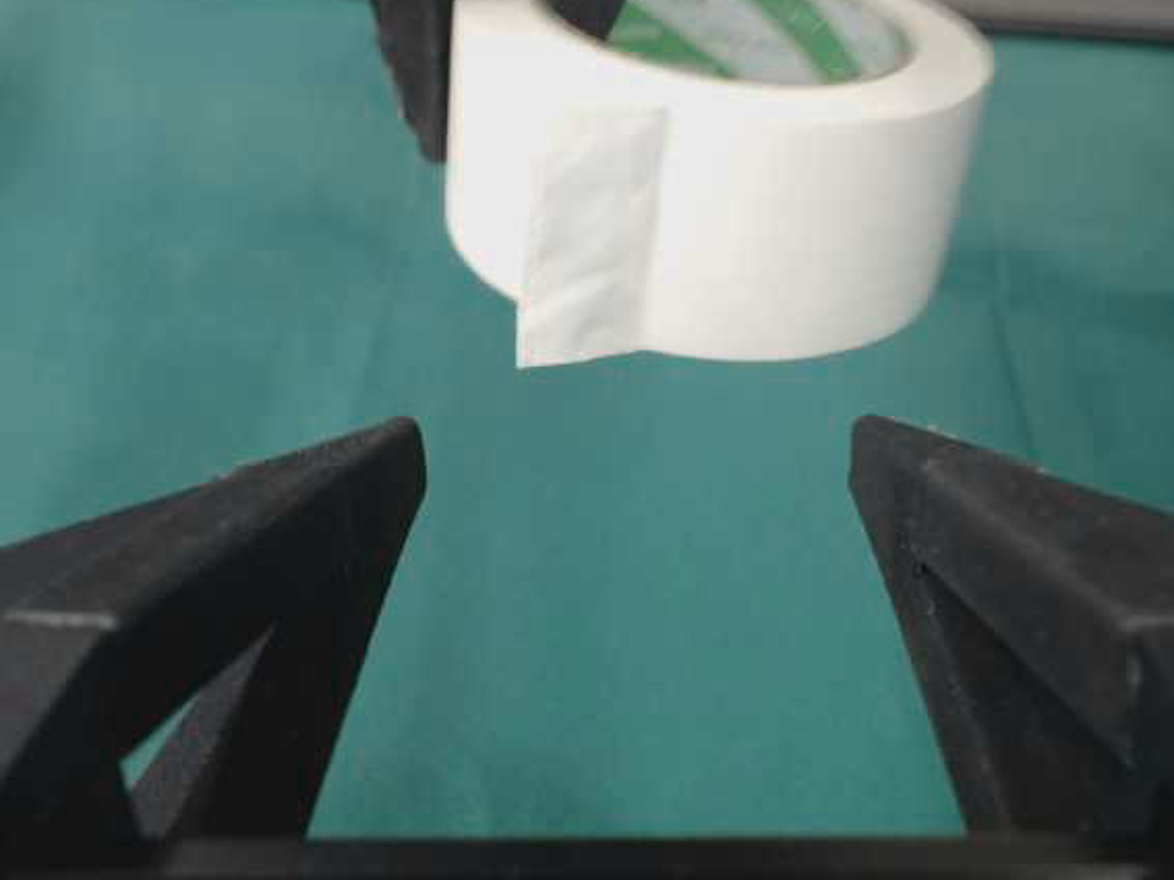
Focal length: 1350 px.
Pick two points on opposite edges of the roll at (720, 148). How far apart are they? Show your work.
Physical size ≈ 9.3 cm
Opposite edges: (450, 156), (972, 142)
Size in the image = √((972 - 450)² + (156 - 142)²) = 522 px
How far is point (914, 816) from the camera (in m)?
0.360
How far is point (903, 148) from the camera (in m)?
0.225
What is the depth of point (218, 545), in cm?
10.5
